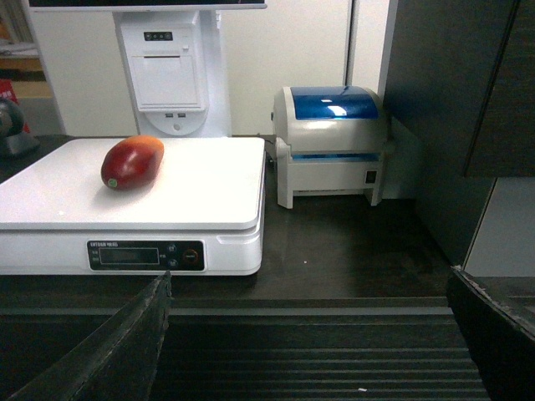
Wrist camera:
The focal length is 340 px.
The width across the mango works out to 6.7 cm.
The distance between the lens and the mango is 39.8 cm.
